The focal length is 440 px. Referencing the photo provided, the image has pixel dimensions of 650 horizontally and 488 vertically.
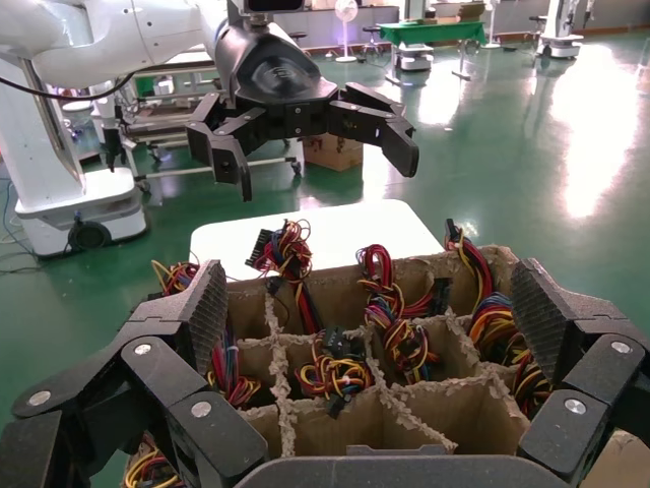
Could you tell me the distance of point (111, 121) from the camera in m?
2.144

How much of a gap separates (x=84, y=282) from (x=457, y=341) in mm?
2166

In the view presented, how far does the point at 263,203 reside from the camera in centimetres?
273.9

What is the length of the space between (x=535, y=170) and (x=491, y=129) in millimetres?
838

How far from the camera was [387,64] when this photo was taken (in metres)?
5.944

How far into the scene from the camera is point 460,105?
4335mm

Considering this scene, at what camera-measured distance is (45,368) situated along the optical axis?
67.41 inches

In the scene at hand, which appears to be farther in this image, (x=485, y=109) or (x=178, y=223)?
(x=485, y=109)

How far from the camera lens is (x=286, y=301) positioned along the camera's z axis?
0.500 metres

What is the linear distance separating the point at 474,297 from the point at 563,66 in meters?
6.201

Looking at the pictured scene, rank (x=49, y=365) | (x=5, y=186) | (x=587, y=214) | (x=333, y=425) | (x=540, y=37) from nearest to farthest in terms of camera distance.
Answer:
(x=333, y=425) → (x=49, y=365) → (x=587, y=214) → (x=5, y=186) → (x=540, y=37)

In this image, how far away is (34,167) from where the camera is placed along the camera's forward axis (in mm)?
2160

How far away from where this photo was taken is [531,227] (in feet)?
7.898

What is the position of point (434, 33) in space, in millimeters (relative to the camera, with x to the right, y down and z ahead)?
(1235, -2382, 4976)

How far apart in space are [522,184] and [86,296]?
8.513ft

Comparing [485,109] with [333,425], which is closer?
[333,425]

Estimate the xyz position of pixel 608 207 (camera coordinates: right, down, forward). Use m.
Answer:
(1.678, -0.213, 2.556)

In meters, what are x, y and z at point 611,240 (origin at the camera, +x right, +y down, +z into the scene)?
(1.510, -0.018, 2.274)

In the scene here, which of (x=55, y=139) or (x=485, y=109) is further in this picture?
(x=485, y=109)

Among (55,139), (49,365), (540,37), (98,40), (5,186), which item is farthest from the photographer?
(540,37)

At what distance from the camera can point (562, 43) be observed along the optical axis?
6083 mm

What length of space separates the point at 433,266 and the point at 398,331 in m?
0.139

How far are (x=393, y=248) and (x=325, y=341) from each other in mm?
629
